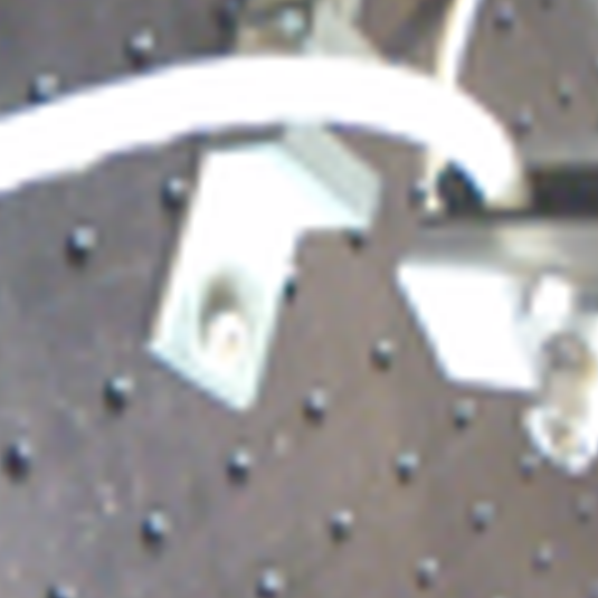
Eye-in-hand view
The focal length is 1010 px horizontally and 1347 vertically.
(1) the depth at the fixture located at (232,280)?
Solution: Approx. 218 mm.
(2) Would you say the surface at (526,14) lies more than 170 mm from where the camera is?
Solution: Yes.
(3) The surface at (460,526) and the surface at (156,4): which is further from the camera?
Solution: The surface at (460,526).
(4) Tell me which of the surface at (289,14) and the surface at (574,23) sits nearer to the lens.
Solution: The surface at (289,14).
(5) Which one's further back, the surface at (488,23) or the surface at (14,204)?
Solution: The surface at (488,23).
(6) how far is the surface at (574,23) from the surface at (289,14) in real life
Solution: Approx. 134 mm.
(7) The fixture located at (232,280) and the surface at (488,23): distance?
Solution: Approx. 107 mm.
